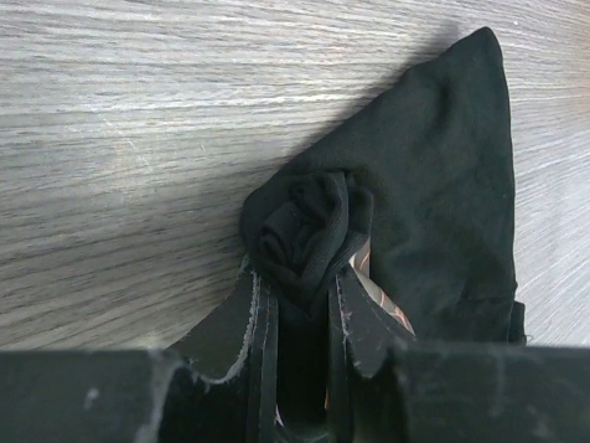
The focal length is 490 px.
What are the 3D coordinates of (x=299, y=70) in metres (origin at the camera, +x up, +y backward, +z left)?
(0.049, -0.158, -0.001)

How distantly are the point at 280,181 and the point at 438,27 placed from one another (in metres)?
0.109

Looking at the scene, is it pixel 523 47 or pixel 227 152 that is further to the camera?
pixel 523 47

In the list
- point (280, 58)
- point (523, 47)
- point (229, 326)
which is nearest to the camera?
point (229, 326)

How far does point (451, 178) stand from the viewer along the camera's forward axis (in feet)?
0.731

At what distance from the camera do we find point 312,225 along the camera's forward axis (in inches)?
5.62

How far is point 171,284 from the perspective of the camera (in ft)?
0.461

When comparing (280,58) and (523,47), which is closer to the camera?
(280,58)

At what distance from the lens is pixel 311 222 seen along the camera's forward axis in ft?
0.473

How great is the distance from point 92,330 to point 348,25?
12.7 centimetres

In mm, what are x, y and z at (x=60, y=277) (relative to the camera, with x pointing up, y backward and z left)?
(-13, -119, 56)

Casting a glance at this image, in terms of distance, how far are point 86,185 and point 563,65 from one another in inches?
12.51

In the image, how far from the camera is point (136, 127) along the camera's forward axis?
0.124 metres

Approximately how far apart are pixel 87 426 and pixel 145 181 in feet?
0.340

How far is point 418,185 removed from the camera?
0.207 m

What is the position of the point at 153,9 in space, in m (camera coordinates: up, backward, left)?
(0.053, -0.121, 0.035)

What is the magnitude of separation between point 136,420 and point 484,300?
253mm

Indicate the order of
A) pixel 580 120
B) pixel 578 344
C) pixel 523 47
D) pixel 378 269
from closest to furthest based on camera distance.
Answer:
pixel 378 269 → pixel 523 47 → pixel 580 120 → pixel 578 344

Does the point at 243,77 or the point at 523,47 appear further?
the point at 523,47

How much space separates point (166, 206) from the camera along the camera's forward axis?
0.442ft

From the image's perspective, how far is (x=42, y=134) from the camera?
110mm

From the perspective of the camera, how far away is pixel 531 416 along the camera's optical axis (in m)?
0.031

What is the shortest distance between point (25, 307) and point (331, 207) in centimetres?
8.3
